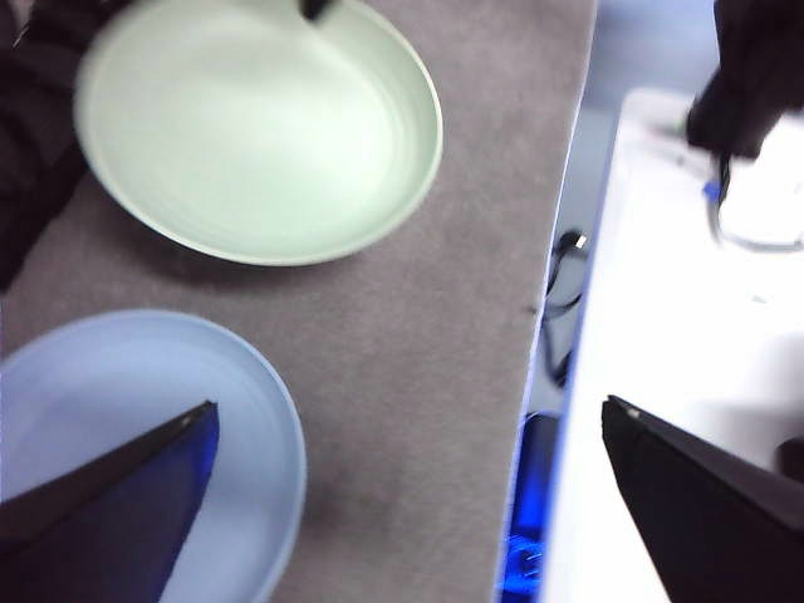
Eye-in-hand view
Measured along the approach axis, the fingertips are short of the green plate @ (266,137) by 30.5 centimeters.
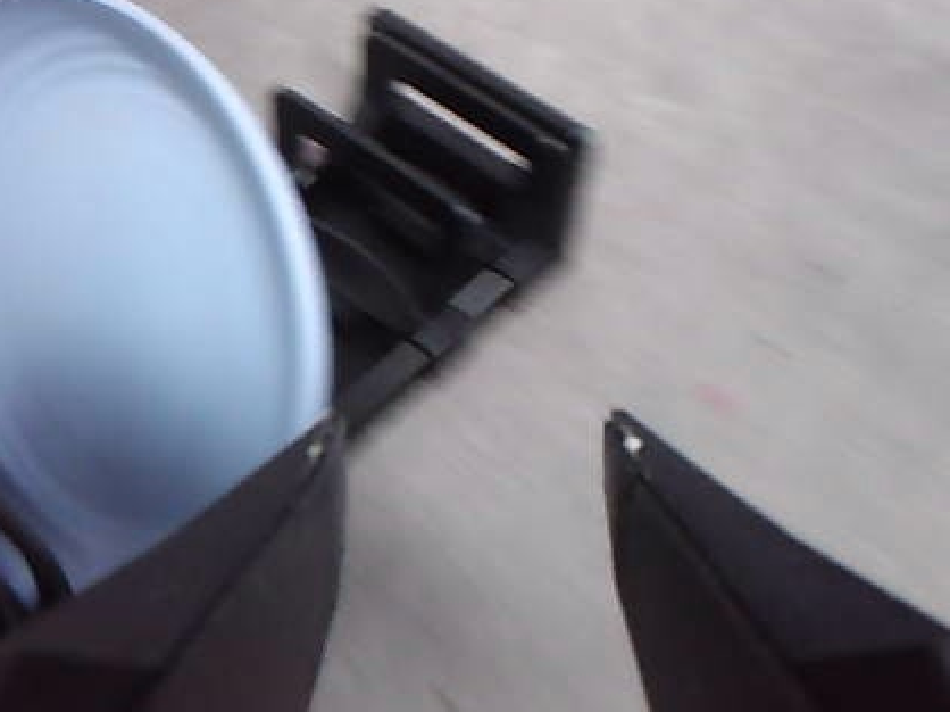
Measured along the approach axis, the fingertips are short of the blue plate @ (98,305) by 16.5 centimeters.
